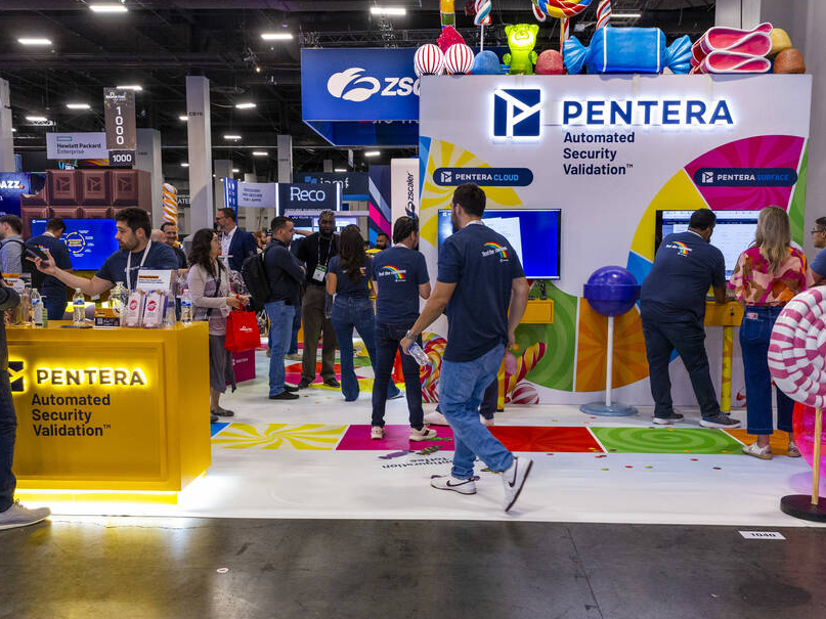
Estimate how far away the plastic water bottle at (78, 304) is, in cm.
337.8
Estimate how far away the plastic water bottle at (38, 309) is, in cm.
343.0
